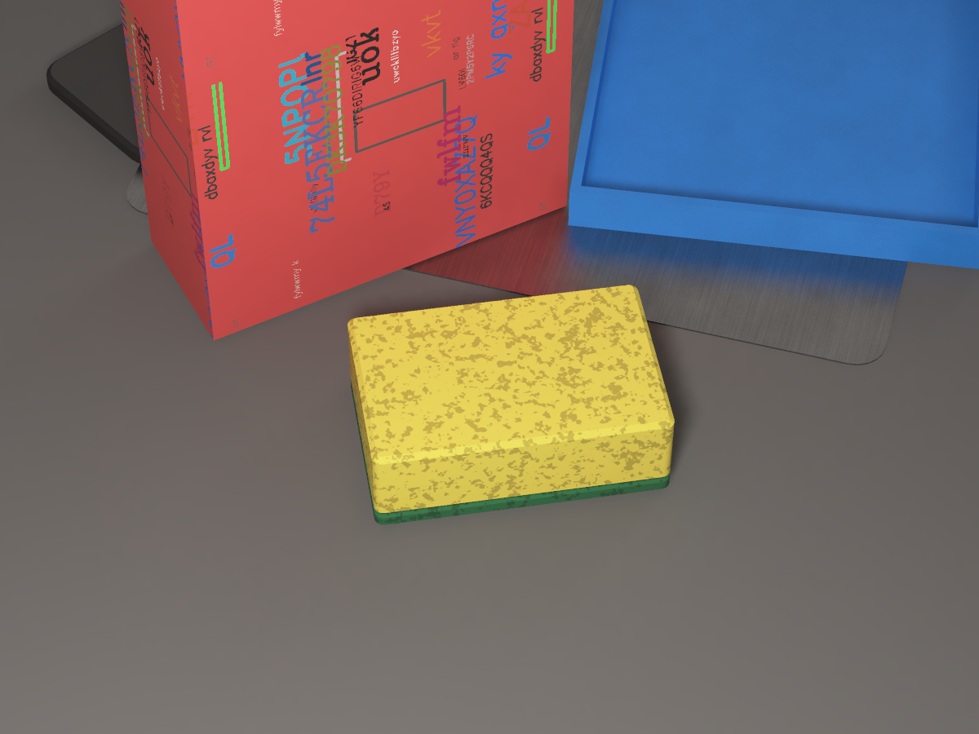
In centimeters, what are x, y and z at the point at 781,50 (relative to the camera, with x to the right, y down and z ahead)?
(12.5, -13.6, 114.2)

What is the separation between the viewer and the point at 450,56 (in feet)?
3.245

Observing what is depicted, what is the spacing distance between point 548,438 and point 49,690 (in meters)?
0.197

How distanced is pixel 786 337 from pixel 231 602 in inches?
9.60

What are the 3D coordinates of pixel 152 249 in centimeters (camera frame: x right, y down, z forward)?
(-13.5, -4.7, 106.8)

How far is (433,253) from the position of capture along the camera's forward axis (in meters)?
1.062

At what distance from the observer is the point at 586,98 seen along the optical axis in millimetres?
1099

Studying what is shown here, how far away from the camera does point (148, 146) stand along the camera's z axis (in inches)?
39.95

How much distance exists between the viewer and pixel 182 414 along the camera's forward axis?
1.011m

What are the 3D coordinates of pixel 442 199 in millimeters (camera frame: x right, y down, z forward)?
(-18, -66, 1043)

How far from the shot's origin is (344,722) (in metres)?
0.919

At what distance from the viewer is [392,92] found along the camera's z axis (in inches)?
38.86

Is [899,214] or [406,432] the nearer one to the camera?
[406,432]

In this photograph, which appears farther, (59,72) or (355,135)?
(59,72)

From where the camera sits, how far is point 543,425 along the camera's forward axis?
3.145 ft

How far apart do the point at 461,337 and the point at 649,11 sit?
0.238 meters

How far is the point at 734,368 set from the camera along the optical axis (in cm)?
102.7

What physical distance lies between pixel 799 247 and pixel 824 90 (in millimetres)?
92

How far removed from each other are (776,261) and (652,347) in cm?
10.2

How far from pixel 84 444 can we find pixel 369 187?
14.5cm
